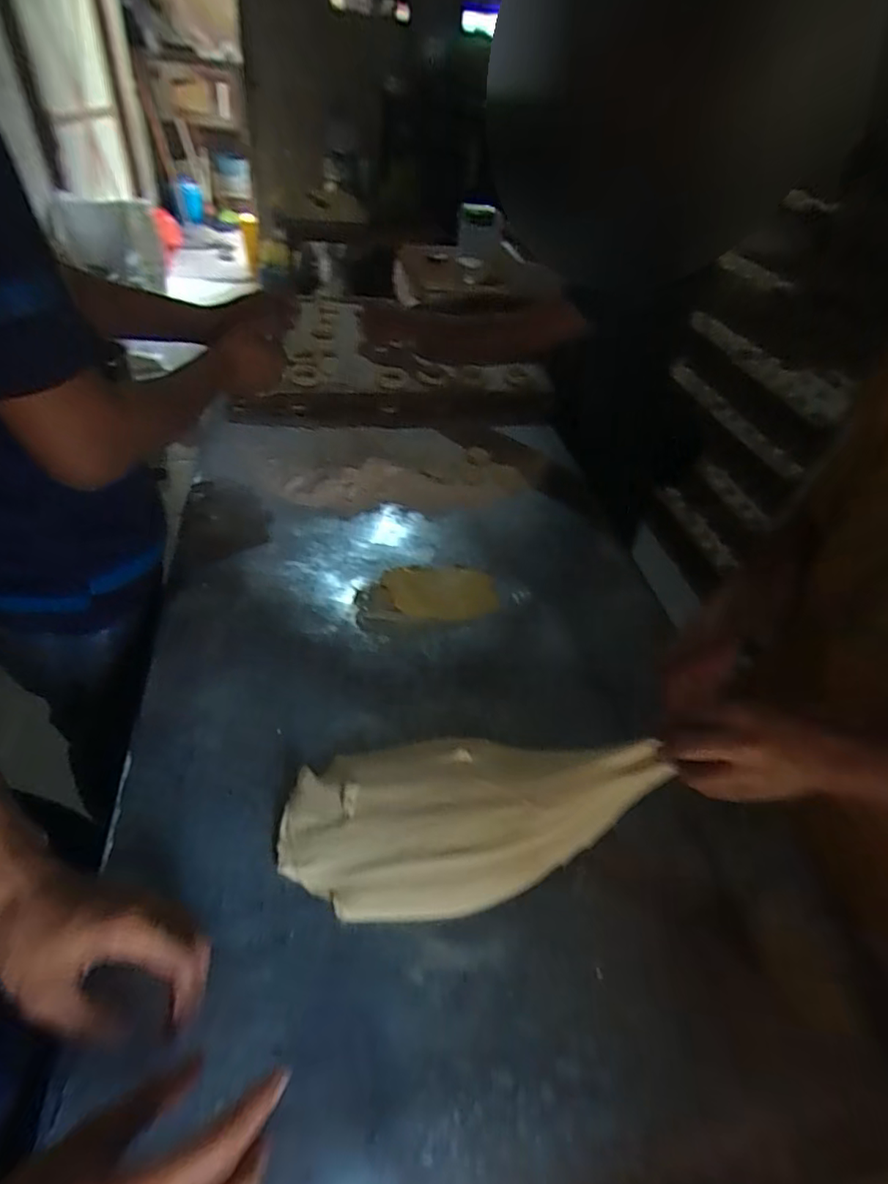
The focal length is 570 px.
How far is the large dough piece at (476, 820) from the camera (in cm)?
50.0
